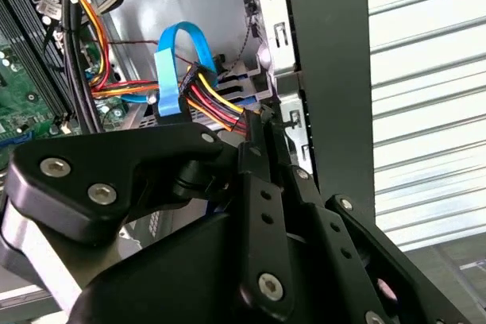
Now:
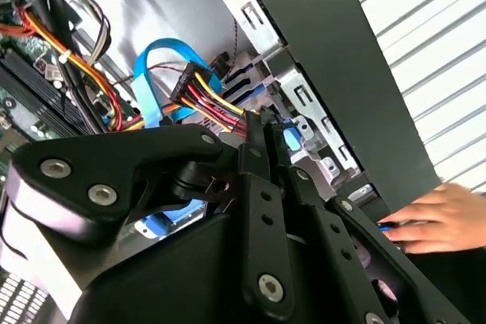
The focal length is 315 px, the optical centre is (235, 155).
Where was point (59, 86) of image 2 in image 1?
[48, 23]
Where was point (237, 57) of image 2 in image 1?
[236, 63]
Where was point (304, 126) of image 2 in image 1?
hidden
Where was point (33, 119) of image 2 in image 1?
[3, 44]
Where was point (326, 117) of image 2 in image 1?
[307, 145]
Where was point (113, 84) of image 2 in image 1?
[107, 43]
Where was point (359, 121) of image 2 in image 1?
[332, 157]
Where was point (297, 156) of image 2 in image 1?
hidden
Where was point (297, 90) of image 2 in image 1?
[292, 113]
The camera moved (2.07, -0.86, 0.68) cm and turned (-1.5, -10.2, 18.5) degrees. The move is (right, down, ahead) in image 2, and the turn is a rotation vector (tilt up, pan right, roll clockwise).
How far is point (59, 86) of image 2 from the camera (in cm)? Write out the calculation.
Match in image 1: (48, 23)
Lens distortion: small
With the camera's turn undone = (48, 23) rotated by (1.5, 10.2, -18.5) degrees = (86, 78)
Parallax in x = 86 - 59 = 27 px
Pixels from centre = 86 - 235 = -149 px
Depth = (focal length * move right - pixels from centre * move ahead) / parallax = (315 * 2.07 - (-149) * 0.68) / 27 = (652.05 - (-101.32)) / 27 = 753.37 / 27 = 27.9 cm
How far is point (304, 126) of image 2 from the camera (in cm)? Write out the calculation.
Match in image 1: hidden, so can't triangulate
Depth by eye: about 18.5 cm
